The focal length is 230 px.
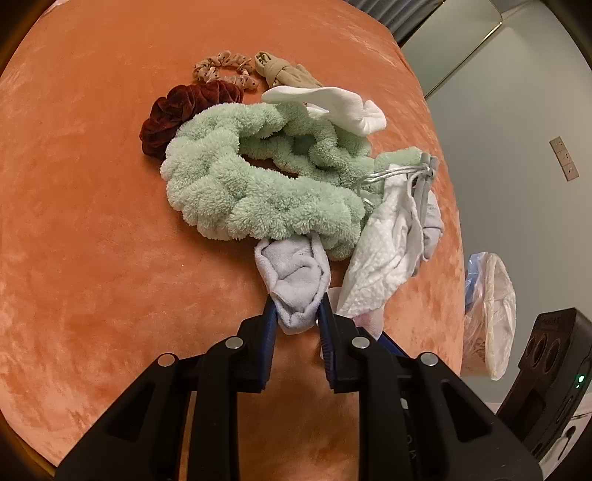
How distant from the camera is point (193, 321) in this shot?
0.129 meters

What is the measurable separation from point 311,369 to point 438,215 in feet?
0.640

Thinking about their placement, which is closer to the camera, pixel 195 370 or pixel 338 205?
pixel 195 370

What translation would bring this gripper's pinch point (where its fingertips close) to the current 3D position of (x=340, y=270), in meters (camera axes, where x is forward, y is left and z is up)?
(0.048, -0.035, 0.011)

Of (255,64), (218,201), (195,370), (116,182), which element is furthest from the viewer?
(255,64)

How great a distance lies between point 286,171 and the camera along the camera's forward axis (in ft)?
0.612

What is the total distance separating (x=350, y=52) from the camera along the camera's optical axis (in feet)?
1.167

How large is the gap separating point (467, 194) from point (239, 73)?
4.541ft

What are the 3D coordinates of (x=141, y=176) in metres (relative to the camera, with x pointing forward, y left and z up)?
(0.138, 0.117, 0.048)

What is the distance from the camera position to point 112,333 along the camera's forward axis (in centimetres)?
10.1

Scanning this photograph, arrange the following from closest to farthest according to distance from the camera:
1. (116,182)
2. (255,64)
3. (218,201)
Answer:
1. (218,201)
2. (116,182)
3. (255,64)

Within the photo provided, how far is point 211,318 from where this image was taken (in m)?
0.135

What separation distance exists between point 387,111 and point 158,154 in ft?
1.124

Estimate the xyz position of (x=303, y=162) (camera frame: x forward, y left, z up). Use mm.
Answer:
(177, -5, 63)

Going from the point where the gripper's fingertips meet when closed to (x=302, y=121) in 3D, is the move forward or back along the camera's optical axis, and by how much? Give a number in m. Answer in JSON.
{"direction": "forward", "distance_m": 0.020}

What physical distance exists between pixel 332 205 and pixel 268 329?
70 millimetres

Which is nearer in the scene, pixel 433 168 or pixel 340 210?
pixel 340 210

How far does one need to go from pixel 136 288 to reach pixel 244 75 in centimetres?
23.0

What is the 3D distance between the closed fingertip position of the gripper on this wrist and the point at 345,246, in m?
0.044

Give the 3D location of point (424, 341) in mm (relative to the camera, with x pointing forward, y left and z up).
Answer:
(208, -143, -113)

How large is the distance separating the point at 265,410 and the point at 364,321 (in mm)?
95

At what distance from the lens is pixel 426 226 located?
20.4 centimetres

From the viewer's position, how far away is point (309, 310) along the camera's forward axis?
109 millimetres

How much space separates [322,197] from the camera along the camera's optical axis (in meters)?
0.118

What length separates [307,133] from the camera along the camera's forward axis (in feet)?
0.524

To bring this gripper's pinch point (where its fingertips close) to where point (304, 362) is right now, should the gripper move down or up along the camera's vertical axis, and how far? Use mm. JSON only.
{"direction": "down", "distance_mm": 55}

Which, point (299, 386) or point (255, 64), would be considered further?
point (255, 64)
